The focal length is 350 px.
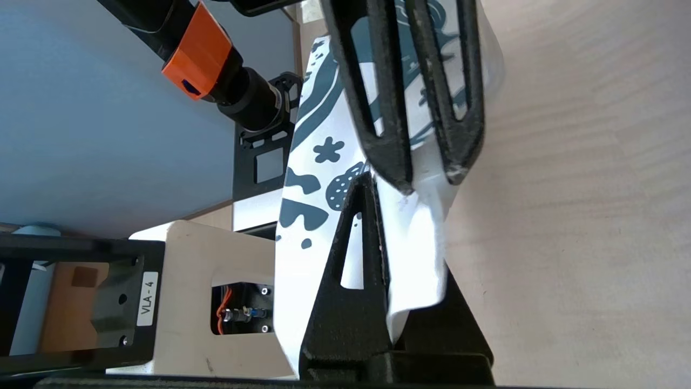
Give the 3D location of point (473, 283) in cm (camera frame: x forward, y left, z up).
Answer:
(22.9, -8.4, -5.8)

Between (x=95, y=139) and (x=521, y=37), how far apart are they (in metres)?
1.11

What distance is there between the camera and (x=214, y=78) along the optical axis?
49.2 cm

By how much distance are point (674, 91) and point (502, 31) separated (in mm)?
118

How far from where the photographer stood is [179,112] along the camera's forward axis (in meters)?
0.95

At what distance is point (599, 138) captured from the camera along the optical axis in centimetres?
21.5

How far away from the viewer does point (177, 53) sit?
0.44 metres

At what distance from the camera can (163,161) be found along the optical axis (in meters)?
1.15

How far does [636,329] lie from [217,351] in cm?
30.4

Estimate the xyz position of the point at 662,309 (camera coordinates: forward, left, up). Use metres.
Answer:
(0.178, -0.164, -0.059)

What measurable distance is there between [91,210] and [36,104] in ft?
2.17

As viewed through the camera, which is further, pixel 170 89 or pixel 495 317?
pixel 170 89

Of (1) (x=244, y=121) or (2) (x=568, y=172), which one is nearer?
(2) (x=568, y=172)

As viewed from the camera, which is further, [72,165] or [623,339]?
[72,165]

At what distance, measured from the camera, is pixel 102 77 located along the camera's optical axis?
2.595 feet

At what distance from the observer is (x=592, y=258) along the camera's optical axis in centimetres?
19.9

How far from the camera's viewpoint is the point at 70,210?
1.34 meters
